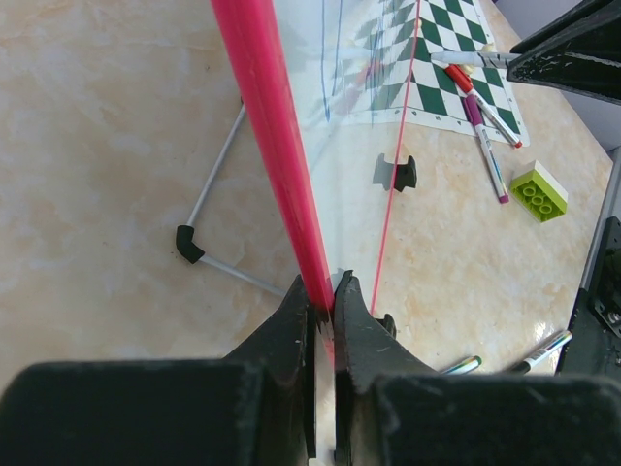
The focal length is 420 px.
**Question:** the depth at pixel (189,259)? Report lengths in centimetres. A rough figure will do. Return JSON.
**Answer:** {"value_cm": 27}

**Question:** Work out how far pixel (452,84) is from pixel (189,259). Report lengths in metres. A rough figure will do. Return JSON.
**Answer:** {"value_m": 0.40}

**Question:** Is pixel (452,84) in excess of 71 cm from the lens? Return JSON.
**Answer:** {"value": false}

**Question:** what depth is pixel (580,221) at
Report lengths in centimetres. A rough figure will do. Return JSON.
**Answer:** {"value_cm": 57}

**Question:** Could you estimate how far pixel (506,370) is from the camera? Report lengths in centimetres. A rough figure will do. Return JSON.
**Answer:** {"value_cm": 39}

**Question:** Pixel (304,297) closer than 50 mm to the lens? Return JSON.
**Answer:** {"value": false}

